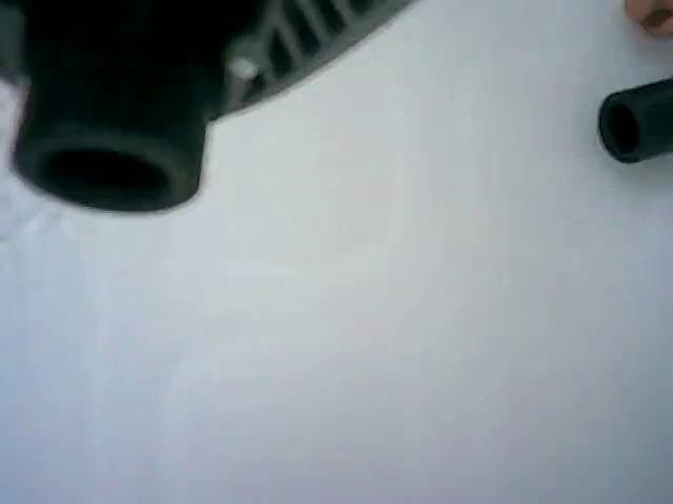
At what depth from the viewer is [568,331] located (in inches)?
9.75

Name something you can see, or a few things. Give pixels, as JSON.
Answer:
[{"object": "held sleeve", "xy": [104, 141]}]

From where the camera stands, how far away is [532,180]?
240 mm

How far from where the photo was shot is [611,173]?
9.39 inches

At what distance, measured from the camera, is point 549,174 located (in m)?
0.24

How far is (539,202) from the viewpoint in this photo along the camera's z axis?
24.1 centimetres

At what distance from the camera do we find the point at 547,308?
0.25 metres
